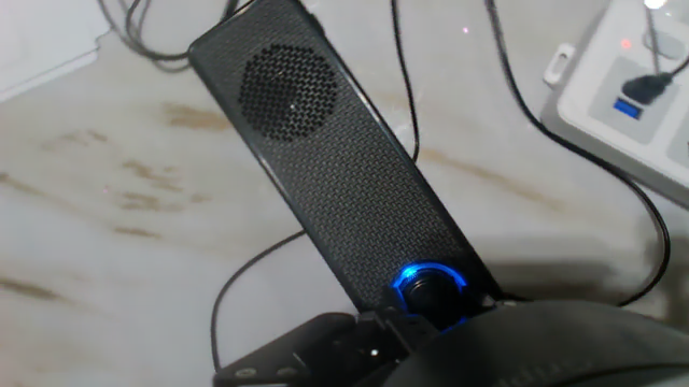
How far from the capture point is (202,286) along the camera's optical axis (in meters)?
0.284

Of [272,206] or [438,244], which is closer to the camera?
[438,244]

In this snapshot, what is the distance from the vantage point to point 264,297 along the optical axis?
28.1cm

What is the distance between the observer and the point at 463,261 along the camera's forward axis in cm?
23.7

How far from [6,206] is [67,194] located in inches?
1.56

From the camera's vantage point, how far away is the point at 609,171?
266 millimetres

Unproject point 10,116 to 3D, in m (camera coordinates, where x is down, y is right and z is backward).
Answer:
(-0.048, -0.208, -0.297)

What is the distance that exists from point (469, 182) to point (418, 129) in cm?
4.1

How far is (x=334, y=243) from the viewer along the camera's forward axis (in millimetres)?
243

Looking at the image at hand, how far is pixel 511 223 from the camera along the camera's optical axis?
0.887 feet

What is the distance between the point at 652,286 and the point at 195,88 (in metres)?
0.279

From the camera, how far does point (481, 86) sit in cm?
27.3

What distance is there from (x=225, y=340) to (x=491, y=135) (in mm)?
191

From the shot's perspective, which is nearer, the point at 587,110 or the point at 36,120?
the point at 587,110

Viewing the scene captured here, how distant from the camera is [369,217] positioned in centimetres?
24.2

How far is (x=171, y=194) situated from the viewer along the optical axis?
0.287 m

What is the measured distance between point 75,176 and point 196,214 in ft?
0.254

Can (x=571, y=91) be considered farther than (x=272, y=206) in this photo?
No

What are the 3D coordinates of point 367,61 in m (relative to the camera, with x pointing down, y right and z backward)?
(-0.077, 0.009, -0.278)

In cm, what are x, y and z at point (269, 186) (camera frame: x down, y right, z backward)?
(-0.5, -4.7, -28.2)

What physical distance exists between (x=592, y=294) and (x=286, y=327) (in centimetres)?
17.0
